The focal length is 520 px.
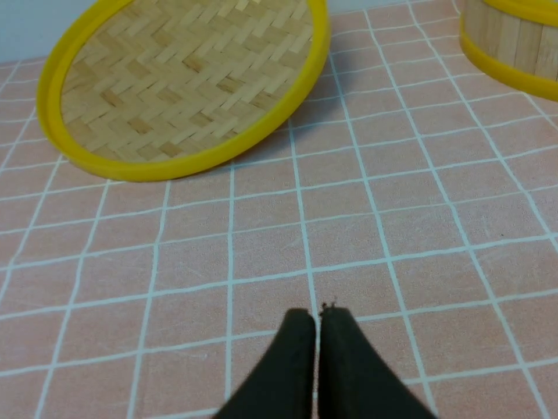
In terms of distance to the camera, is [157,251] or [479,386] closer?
[479,386]

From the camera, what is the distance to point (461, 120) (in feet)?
1.316

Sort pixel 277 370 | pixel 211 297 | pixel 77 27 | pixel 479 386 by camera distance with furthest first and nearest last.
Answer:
pixel 77 27 > pixel 211 297 > pixel 479 386 > pixel 277 370

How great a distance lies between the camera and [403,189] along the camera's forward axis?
1.148 ft

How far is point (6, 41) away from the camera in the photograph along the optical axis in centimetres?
56.9

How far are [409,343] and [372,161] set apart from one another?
0.153 meters

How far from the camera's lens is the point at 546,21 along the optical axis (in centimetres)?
37.5

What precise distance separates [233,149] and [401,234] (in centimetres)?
13.4

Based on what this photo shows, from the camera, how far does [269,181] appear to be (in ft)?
1.222

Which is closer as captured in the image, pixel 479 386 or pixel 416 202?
pixel 479 386

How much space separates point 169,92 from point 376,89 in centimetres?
17.4

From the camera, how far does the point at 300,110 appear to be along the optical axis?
0.439 metres

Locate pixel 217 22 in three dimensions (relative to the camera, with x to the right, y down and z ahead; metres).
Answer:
(-0.053, -0.162, 0.462)

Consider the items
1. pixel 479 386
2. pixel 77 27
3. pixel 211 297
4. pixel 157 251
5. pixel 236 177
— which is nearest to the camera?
pixel 479 386

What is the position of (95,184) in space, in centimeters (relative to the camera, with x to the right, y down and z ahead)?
(-13.4, -1.8, 39.4)

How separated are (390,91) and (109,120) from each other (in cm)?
23.2

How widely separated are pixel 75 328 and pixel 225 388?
0.317ft

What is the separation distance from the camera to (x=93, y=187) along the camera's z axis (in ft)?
1.286

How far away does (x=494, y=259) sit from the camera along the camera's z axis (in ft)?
0.971

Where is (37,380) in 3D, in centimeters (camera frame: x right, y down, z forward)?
(-12.2, 8.7, 27.4)

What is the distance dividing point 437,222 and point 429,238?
0.016 metres

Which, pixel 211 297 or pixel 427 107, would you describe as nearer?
pixel 211 297

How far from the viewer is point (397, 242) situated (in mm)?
315
